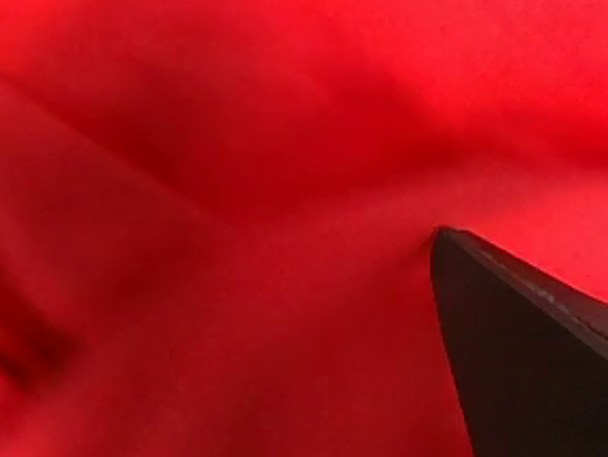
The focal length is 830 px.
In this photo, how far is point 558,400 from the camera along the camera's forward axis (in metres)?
0.11

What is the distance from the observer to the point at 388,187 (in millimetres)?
173

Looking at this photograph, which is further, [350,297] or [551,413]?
[350,297]

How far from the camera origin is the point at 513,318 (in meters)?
0.12

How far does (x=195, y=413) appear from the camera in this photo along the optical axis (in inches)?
6.48

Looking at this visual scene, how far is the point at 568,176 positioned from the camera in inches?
6.87

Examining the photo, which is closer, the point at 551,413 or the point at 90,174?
the point at 551,413

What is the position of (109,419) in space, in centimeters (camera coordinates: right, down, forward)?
(-3.9, 3.8, 16.4)

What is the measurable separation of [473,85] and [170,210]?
6.6 cm

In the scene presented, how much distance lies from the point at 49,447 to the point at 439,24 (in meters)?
0.12

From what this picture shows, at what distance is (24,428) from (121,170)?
0.181ft

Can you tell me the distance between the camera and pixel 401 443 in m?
0.17

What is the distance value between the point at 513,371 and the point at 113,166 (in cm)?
8.8

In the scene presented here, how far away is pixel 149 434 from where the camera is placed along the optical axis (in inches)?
6.44

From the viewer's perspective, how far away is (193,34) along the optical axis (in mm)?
166

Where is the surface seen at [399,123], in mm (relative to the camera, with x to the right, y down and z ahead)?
(19, -22, 173)

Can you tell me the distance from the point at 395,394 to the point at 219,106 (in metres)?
0.07

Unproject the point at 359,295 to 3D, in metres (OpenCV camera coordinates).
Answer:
(0.010, 0.013, 0.169)

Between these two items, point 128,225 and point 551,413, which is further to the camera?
point 128,225

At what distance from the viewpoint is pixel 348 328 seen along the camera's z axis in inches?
6.66
